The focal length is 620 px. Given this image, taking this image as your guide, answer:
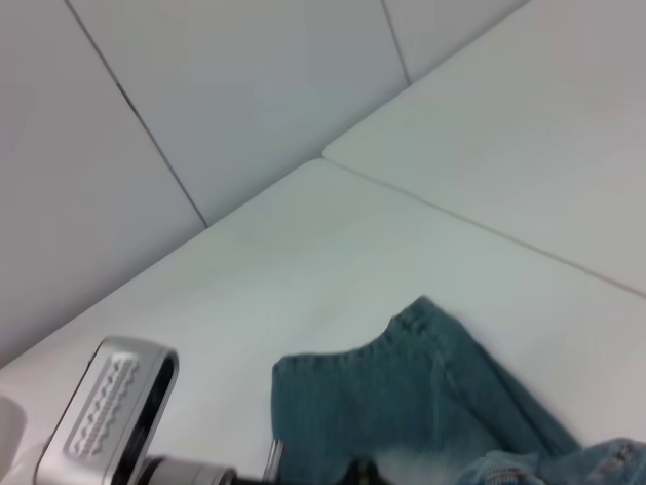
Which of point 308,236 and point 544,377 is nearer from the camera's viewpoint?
point 544,377

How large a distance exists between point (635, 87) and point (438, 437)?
502mm

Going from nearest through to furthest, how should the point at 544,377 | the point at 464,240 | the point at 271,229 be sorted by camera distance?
the point at 544,377 → the point at 464,240 → the point at 271,229

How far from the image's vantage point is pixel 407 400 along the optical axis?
1.666 feet

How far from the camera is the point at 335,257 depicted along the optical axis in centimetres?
71.1

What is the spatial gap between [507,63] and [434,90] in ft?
0.357

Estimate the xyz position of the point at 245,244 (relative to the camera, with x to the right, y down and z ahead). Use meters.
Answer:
(-0.100, 0.002, 0.807)

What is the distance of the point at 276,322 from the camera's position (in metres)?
0.662

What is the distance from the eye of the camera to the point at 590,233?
22.94 inches

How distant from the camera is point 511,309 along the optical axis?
1.803 ft

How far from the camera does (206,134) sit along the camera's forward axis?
2.744 ft

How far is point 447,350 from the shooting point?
0.537m

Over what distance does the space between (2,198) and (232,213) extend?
287 mm

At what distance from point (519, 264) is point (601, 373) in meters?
0.145

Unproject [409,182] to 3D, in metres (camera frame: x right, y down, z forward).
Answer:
(0.107, -0.075, 0.771)

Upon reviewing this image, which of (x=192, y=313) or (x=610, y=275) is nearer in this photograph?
(x=610, y=275)

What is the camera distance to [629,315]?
49.7cm

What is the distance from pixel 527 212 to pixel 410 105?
34.3 cm

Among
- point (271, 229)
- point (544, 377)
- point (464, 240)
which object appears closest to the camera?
point (544, 377)

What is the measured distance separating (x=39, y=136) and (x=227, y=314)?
0.299 metres

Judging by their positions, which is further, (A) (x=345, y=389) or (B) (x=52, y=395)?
(B) (x=52, y=395)

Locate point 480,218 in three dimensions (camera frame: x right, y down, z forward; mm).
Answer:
(168, -26, 663)

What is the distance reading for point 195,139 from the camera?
831 mm
